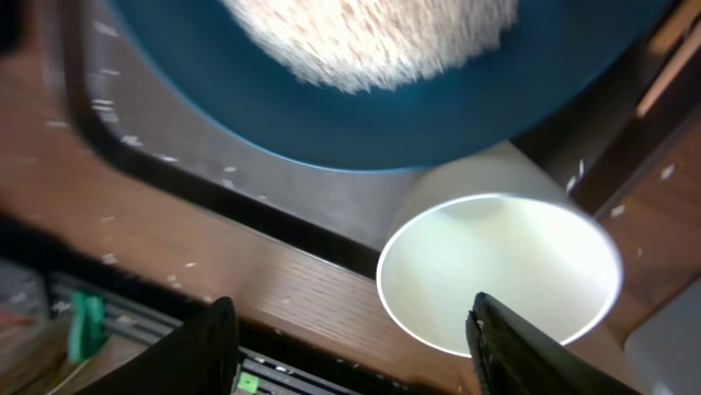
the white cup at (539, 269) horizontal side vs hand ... right
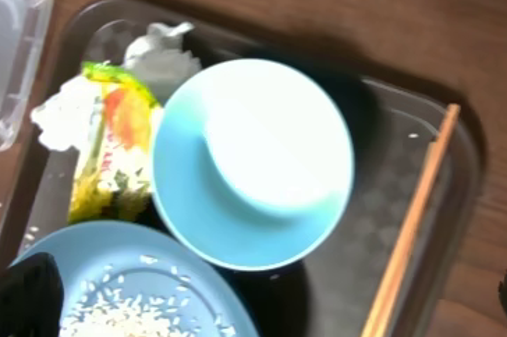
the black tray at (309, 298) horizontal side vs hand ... right
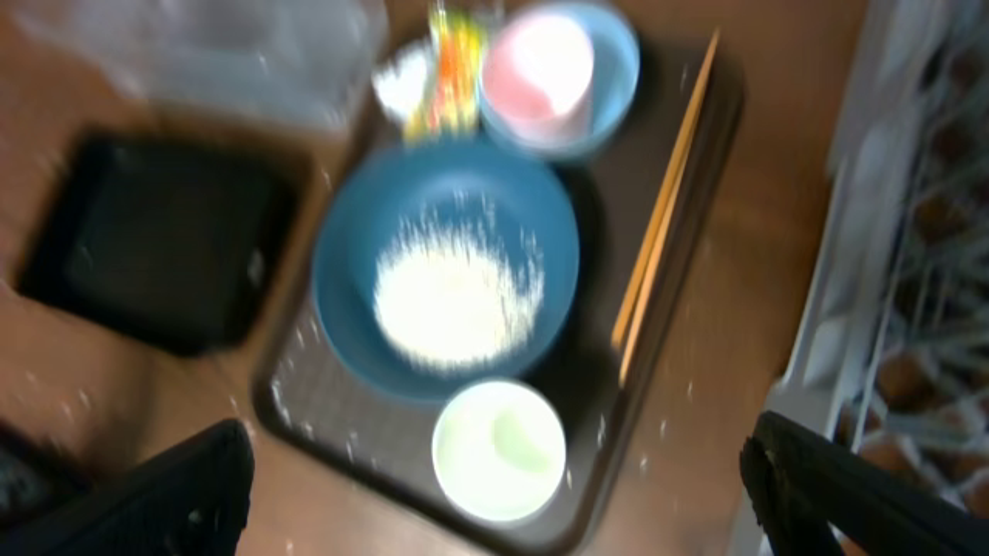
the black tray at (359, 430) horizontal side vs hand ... left
